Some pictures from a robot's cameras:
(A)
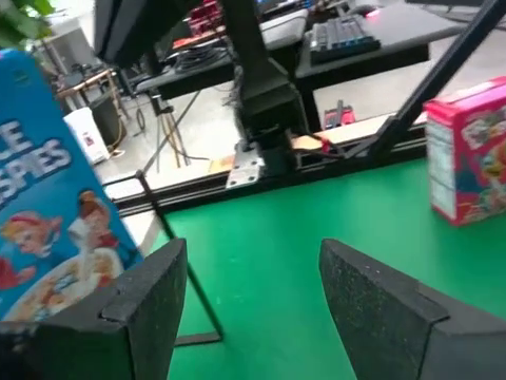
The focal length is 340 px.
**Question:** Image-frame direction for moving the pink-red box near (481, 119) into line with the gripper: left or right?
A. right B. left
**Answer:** B. left

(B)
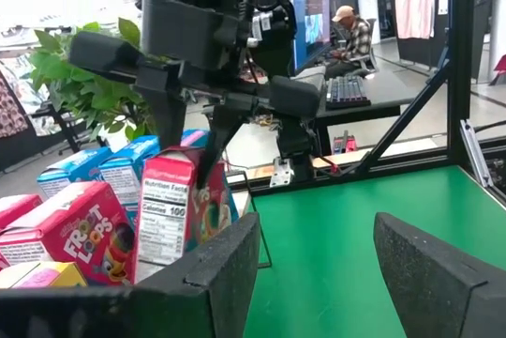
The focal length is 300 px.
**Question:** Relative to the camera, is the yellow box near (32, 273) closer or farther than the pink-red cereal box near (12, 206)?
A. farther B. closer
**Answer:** B. closer

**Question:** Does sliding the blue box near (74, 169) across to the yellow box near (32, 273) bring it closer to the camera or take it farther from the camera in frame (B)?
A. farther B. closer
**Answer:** B. closer

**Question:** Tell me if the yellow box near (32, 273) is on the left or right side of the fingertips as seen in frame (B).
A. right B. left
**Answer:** B. left

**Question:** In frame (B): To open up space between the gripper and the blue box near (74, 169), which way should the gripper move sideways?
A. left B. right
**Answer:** B. right

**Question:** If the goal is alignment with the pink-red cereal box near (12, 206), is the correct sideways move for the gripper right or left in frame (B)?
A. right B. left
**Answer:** B. left

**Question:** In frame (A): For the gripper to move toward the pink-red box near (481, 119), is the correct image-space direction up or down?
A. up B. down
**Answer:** A. up

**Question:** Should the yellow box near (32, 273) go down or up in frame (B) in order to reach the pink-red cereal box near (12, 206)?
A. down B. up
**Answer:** B. up

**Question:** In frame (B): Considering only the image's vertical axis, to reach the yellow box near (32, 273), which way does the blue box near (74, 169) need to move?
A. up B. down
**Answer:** B. down

